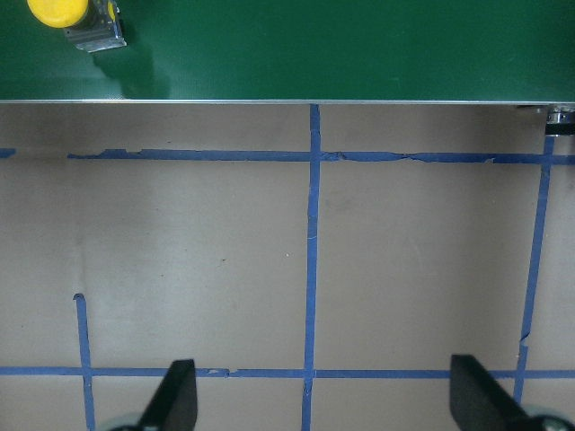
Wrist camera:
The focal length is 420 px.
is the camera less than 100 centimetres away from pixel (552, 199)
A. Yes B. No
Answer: A
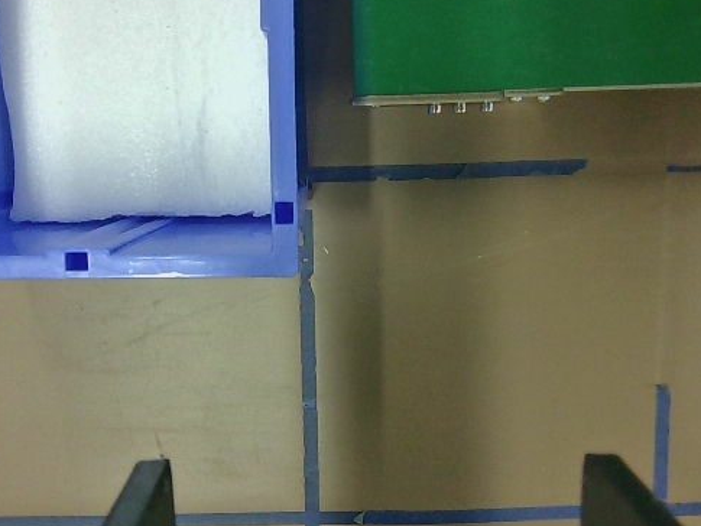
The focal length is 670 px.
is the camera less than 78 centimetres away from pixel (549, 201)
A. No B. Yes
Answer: B
